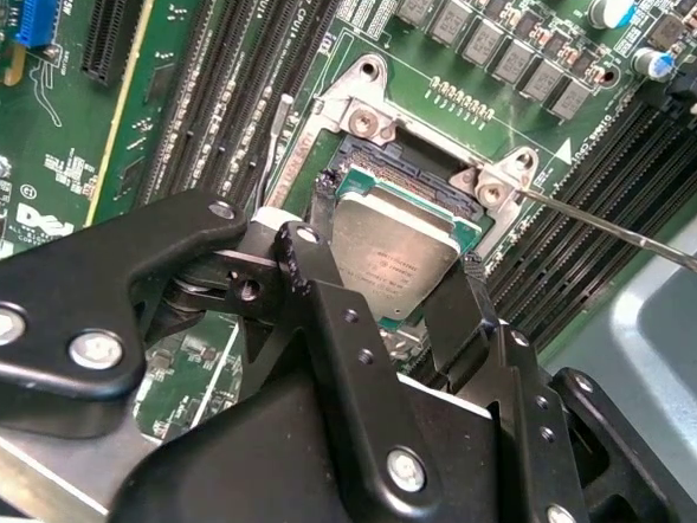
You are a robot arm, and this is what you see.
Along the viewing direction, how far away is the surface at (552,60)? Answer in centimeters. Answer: 13.1 centimeters.
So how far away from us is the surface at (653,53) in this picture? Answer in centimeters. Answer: 12.6 centimeters.
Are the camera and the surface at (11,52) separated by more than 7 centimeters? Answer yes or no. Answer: Yes.
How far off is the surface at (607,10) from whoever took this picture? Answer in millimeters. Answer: 119 millimeters.
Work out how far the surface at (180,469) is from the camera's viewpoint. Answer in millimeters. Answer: 55 millimeters.
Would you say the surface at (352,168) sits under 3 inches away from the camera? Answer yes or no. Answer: No.
